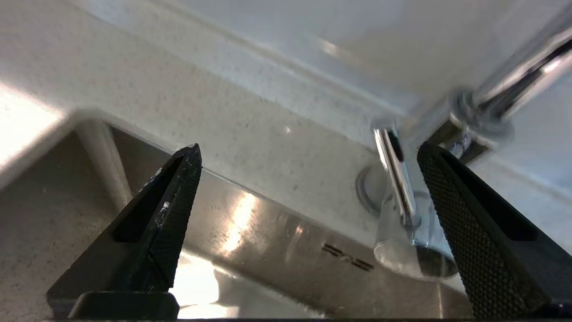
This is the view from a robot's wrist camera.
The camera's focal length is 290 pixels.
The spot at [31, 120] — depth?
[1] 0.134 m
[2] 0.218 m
2
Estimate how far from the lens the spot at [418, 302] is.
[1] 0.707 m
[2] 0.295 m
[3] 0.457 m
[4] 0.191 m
2
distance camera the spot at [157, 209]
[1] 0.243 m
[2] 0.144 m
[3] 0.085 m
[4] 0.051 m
3
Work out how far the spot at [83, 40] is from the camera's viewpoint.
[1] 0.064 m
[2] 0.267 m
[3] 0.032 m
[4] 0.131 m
2
